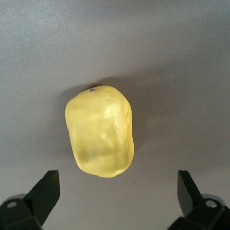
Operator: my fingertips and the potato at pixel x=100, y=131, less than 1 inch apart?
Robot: No
